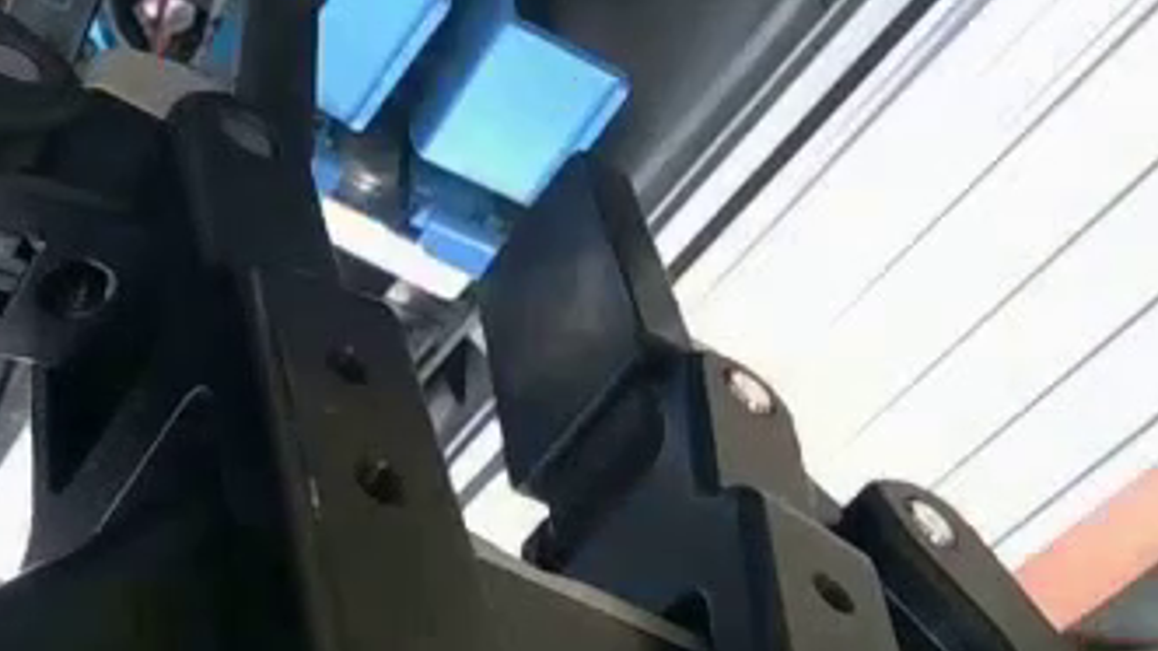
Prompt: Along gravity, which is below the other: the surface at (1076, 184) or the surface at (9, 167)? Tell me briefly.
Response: Of the surface at (1076, 184) and the surface at (9, 167), the surface at (1076, 184) is lower.

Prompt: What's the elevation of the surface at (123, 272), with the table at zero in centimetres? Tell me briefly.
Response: Relative to the table, the height of the surface at (123, 272) is 23.0 cm.

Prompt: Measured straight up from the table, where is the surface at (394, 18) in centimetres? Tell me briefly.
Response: Measured up from the table, the surface at (394, 18) is at 14.2 cm.

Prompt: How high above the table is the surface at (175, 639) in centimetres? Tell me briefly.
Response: The surface at (175, 639) is 26.8 cm above the table.

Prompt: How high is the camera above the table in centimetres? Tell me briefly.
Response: The camera is 31.4 cm above the table.

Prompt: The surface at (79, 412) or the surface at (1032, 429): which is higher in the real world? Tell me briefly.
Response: Of the surface at (79, 412) and the surface at (1032, 429), the surface at (79, 412) is higher.

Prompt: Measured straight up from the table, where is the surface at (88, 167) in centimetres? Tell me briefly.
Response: Relative to the table, the height of the surface at (88, 167) is 22.4 cm.

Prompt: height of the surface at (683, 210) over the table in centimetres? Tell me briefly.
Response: The surface at (683, 210) is 15.3 cm above the table.

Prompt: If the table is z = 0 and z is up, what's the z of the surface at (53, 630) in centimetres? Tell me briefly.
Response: The surface at (53, 630) is 27.0 cm above the table.

